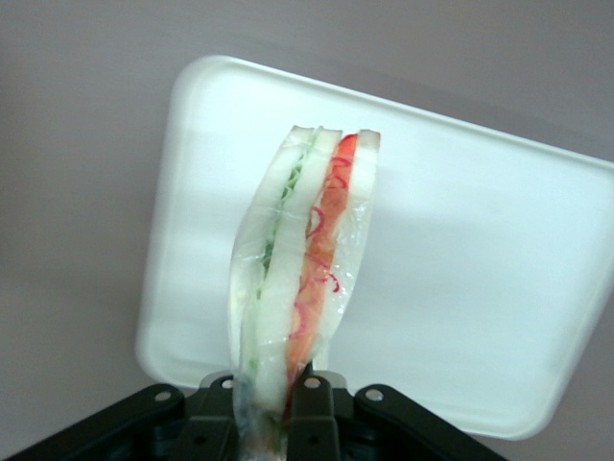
What's the camera's distance to the surface at x=223, y=381?
A. 118 mm
B. 62 mm
-> A
Q: distance between the surface at x=121, y=397 and the sandwich at pixel x=302, y=259?
A. 478 mm
B. 294 mm
C. 775 mm
D. 1256 mm
-> B
Compared to the surface at x=353, y=444, how much farther from the lens is the sandwich at pixel x=302, y=259?
-> 22 mm
Tell me the distance from the camera to the surface at x=34, y=315.
A. 306 mm
B. 633 mm
-> A
What's the depth to the surface at x=462, y=414?
A. 219 mm
B. 356 mm
-> B
